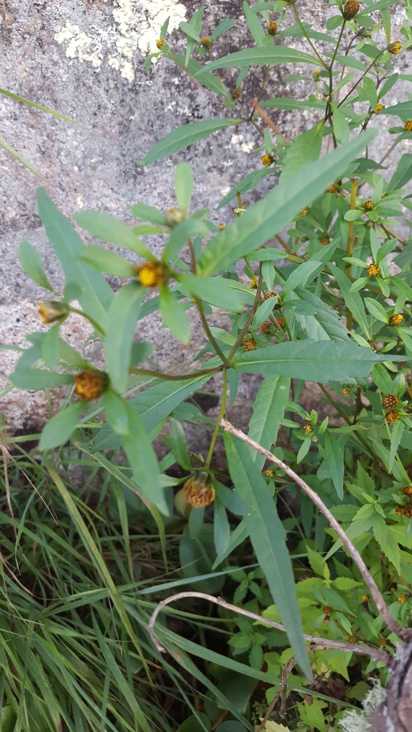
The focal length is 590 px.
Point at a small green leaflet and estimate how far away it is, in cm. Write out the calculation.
Pixel: (268, 539)
Opposite edges: (226, 432), (310, 676)
Span in the image = sqrt((310 - 226)**2 + (676 - 432)**2) = 258 px
Physical span ~ 10.3 cm
Distance = focal length * physical span / span in the image = 590 * 10.3 / 258 = 23.6 cm
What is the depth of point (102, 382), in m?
0.232
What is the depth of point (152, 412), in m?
0.299
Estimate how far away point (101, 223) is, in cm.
20.3
